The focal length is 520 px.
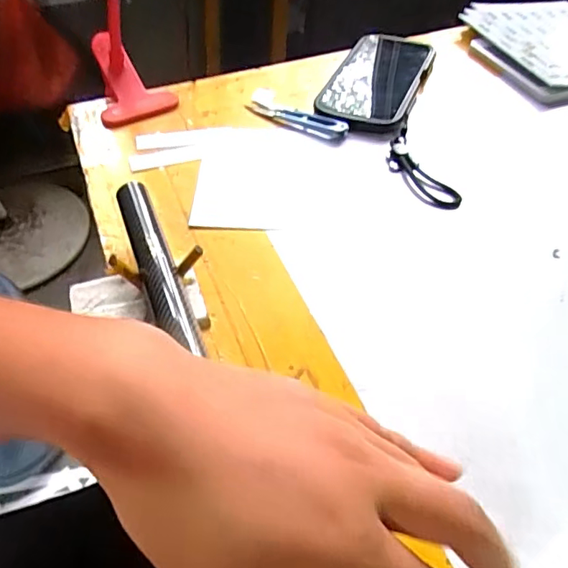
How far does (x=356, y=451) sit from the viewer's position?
0.610ft

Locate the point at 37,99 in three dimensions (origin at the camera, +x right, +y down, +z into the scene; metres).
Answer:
(-0.661, -0.495, 1.326)

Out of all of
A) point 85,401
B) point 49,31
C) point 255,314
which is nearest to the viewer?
point 85,401

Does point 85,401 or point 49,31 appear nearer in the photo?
point 85,401

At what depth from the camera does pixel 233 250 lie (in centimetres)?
36.8

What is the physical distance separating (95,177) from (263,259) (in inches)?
6.51

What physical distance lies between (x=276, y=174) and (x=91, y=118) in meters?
0.180

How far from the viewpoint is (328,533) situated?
16.5 centimetres

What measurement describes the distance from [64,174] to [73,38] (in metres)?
0.376

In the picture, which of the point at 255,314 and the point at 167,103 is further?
the point at 167,103

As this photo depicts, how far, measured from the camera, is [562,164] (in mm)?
481

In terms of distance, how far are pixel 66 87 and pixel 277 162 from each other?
1.112m

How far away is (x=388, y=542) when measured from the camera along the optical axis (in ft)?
0.566

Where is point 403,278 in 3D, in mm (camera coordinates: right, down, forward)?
(100, -6, 449)

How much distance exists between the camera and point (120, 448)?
0.164 meters

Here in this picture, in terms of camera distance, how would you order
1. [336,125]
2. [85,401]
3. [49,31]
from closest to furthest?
[85,401]
[336,125]
[49,31]

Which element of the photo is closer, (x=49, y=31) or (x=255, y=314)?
(x=255, y=314)

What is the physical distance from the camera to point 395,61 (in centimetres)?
51.5

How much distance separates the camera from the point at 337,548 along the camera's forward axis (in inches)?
6.47

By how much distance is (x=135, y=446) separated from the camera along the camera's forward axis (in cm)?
16.3

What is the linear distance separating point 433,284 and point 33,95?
1.294m

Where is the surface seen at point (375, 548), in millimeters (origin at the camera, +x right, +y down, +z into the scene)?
(27, 81, 169)

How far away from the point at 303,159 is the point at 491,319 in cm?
20.4
